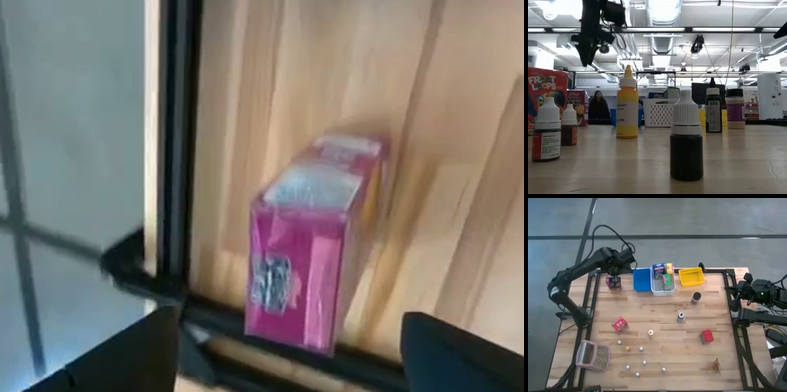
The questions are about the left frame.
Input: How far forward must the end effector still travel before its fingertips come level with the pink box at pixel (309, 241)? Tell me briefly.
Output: 8.3 cm.
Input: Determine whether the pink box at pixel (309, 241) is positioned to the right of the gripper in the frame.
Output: yes
